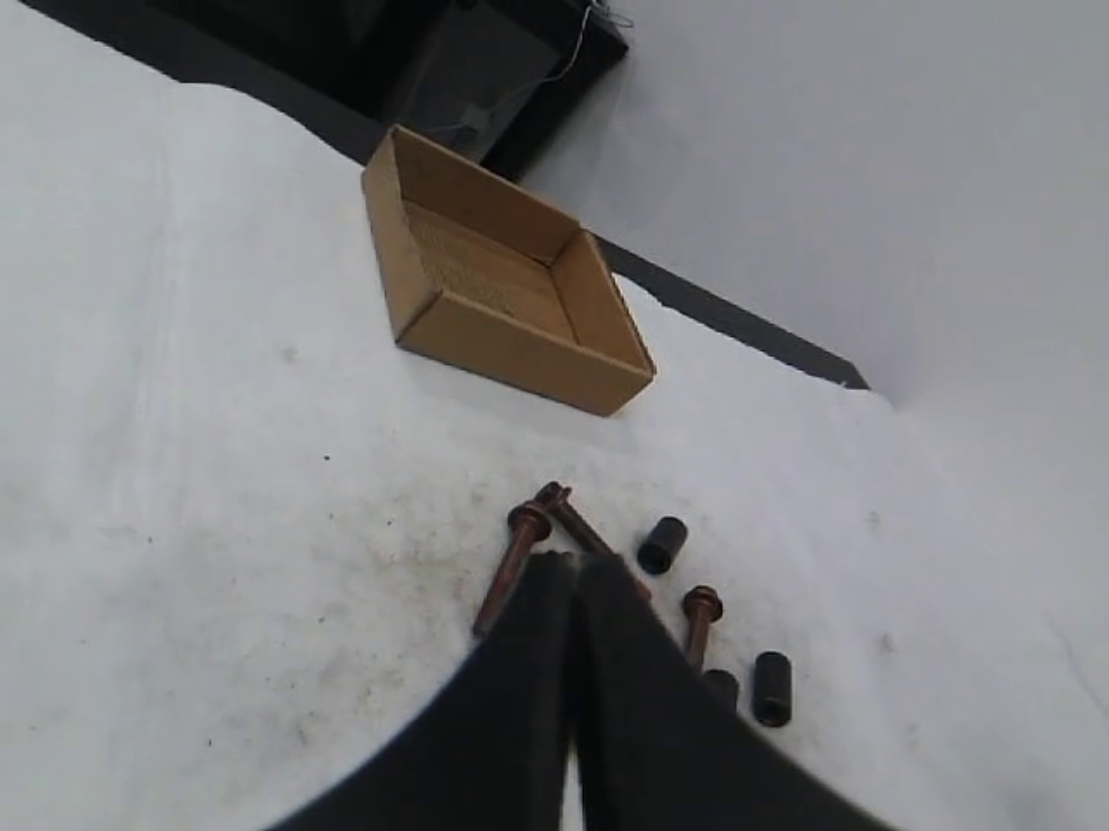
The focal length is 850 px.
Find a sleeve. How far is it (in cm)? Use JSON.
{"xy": [662, 542], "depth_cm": 43.3}
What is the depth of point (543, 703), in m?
0.079
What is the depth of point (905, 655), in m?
0.552
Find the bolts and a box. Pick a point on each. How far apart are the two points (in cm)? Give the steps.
Bolts: pixel (506, 561), depth ≈ 36.3 cm
Box: pixel (520, 340), depth ≈ 44.2 cm
Gap across the image ≈ 9.8 cm
Depth gap = 44.2 − 36.3 = 7.9 cm
Total distance = √(gap across the image² + depth gap²) = √(9.8² + 7.9²) = 12.6 cm
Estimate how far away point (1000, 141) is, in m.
0.834
